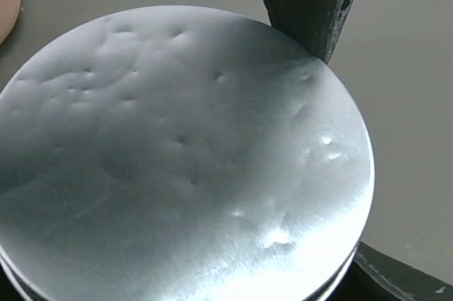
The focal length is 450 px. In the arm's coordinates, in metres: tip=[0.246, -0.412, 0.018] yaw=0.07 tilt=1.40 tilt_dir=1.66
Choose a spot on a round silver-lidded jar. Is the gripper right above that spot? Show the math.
Round silver-lidded jar: at (176, 172)
Spot straight below the gripper: (176, 226)
Gap right in the image ≈ 0.006 m
Gap up in the image ≈ -0.015 m (measured parallel to the ground, though from here the point appears above the landing spot)
Image right, in the arm's axes = (cos(yaw), sin(yaw)) = (cos(0.07), sin(0.07)) = (0.998, 0.070)
Image up, in the arm's axes = (-sin(yaw), cos(yaw)) = (-0.070, 0.998)
Move = gap right × image right + gap up × image up = 0.006 × (0.998, 0.070) + (-0.015) × (-0.070, 0.998) = (0.007, -0.015) m
Goal = tip + move = (0.246, -0.412) + (0.007, -0.015) = (0.253, -0.427) m
Distance to move = √(0.007² + (-0.015)²) = 0.017 m
Lined up (within 0.02 m)? 0.017 < 0.02, so yes
